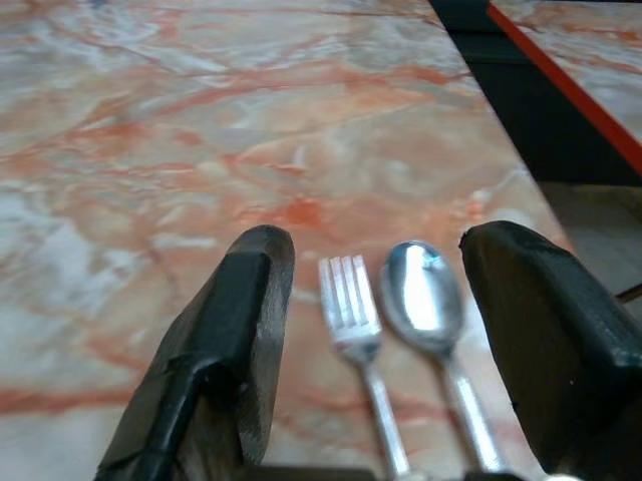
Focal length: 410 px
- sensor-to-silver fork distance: 195 millimeters
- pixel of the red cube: no red cube visible
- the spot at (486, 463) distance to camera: 144 millimeters
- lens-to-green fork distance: not in frame
